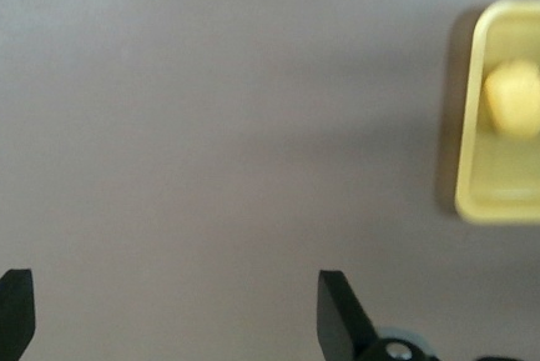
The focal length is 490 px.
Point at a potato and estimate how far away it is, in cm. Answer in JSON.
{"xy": [515, 89], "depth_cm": 55.3}
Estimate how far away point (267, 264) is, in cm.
61.5
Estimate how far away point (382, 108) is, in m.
0.58
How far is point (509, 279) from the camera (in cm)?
61.9
